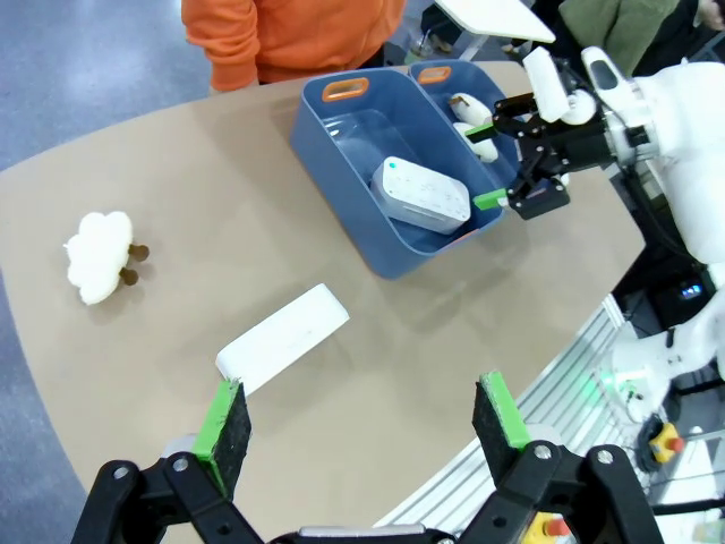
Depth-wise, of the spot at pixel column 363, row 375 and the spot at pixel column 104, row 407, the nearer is the spot at pixel column 104, row 407.
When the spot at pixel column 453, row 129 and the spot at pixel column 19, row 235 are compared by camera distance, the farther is the spot at pixel column 453, row 129.
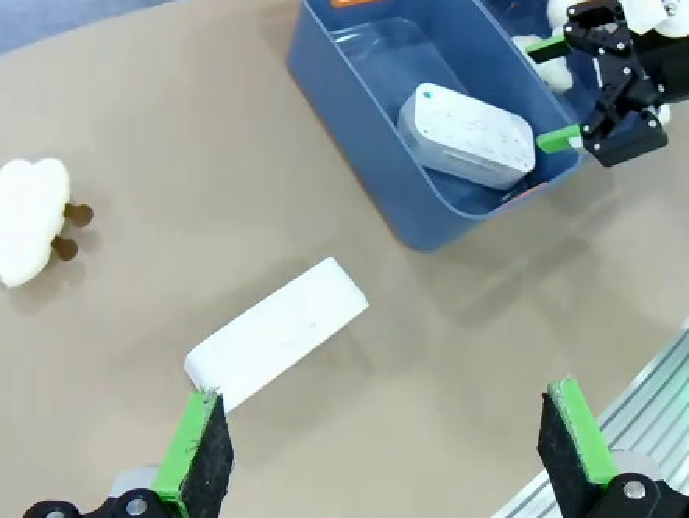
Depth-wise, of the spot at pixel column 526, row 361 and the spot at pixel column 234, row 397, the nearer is the spot at pixel column 234, row 397.
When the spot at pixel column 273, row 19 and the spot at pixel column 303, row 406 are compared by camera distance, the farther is the spot at pixel column 273, row 19.
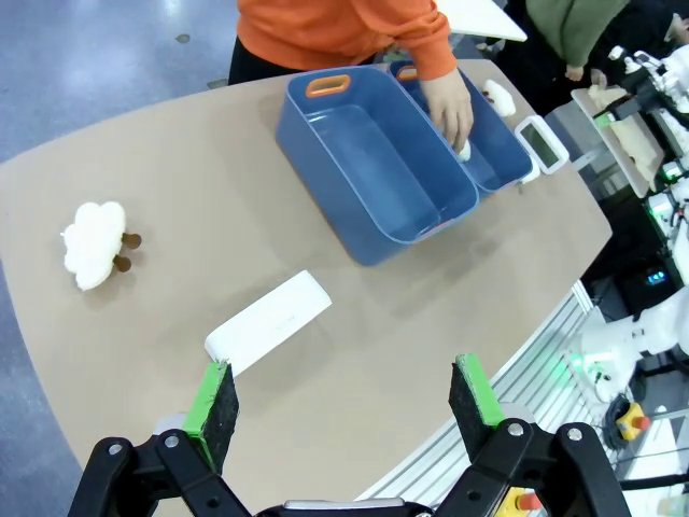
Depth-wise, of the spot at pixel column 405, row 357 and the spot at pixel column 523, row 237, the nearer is the spot at pixel column 405, row 357.
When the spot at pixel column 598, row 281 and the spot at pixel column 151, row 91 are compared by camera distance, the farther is the spot at pixel column 598, row 281.
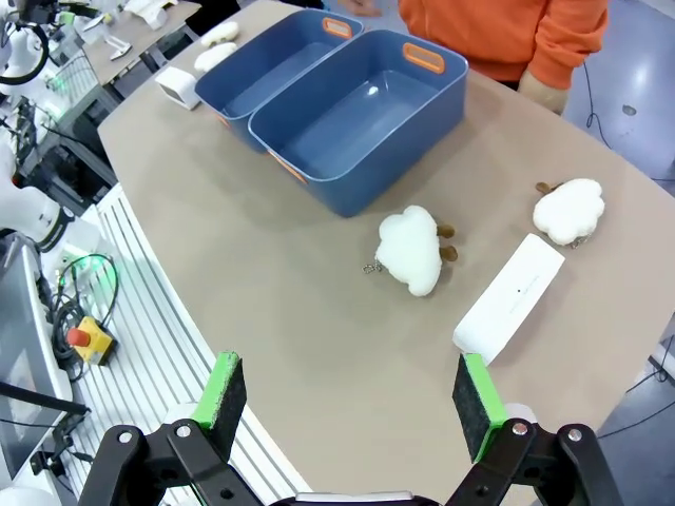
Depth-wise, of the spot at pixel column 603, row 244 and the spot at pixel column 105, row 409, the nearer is the spot at pixel column 603, row 244.
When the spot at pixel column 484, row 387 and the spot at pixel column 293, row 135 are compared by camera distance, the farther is the spot at pixel column 293, row 135.
